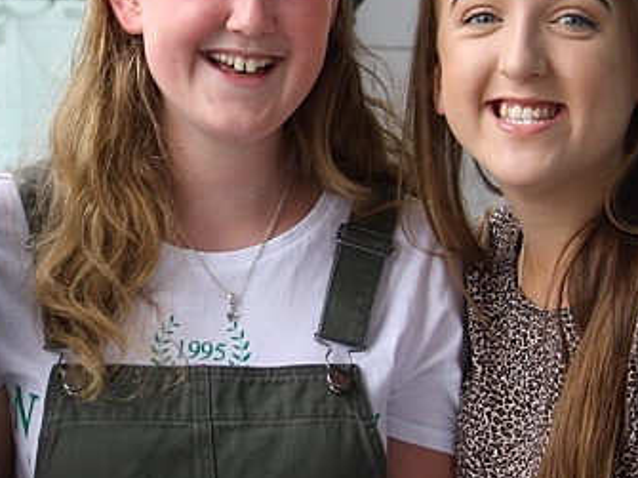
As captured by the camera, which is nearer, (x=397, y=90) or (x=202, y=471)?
(x=202, y=471)

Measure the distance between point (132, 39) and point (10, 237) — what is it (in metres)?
0.38

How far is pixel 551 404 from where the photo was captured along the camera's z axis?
2143 mm

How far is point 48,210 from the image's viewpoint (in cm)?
239

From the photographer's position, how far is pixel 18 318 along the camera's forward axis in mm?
2294

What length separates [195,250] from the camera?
2.36 m

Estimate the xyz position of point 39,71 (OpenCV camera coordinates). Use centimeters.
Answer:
(-168, -101, 935)

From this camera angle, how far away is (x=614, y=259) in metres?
2.09

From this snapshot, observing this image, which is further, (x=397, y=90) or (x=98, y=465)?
(x=397, y=90)

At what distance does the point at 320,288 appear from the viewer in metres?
2.32

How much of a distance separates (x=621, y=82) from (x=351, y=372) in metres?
0.54

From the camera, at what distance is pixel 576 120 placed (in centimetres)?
212

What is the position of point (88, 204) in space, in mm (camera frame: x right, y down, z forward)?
(-347, -52, 2348)

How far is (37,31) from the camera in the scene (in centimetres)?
932

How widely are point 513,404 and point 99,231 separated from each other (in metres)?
0.65

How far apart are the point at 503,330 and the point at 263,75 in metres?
0.50

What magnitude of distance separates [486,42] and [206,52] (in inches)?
16.0

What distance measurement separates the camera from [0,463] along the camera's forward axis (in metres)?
2.32

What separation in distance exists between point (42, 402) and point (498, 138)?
0.74 metres

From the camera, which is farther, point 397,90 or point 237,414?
point 397,90

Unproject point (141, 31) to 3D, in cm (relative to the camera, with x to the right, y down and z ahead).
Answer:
(-27, -32, 241)
